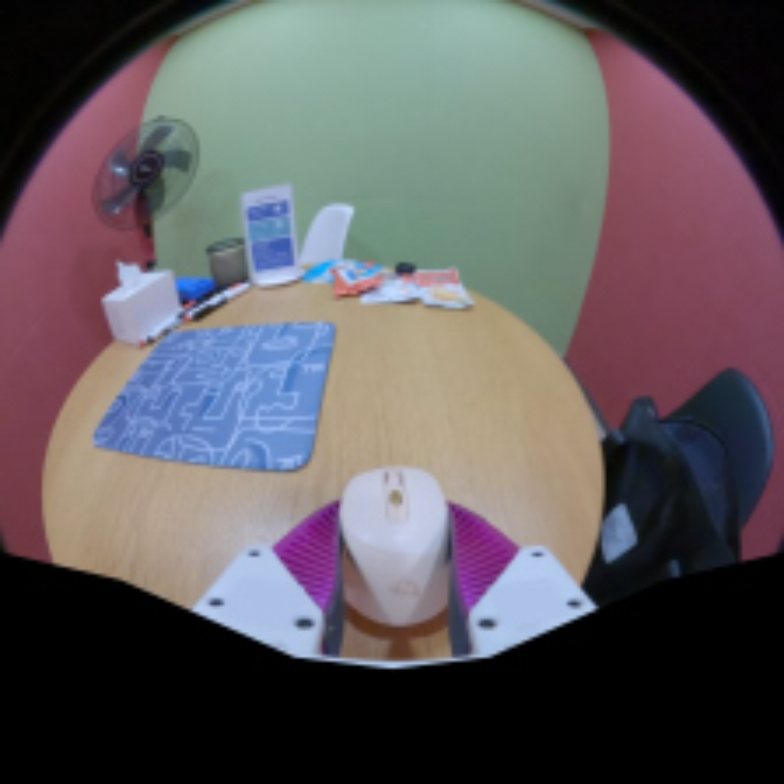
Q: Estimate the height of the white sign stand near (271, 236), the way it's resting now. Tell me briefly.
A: Its top is 0.183 metres up.
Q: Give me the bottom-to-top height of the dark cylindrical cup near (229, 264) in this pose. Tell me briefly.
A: I'd say 0.092 metres.
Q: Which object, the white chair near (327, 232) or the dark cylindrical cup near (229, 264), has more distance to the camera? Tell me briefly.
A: The farther one is the white chair.
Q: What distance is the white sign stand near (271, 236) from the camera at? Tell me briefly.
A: Estimated at 0.496 metres.
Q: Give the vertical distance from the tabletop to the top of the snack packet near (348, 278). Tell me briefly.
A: It reaches 0.032 metres.
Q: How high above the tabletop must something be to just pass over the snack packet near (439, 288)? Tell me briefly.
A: Its top is 0.020 metres up.
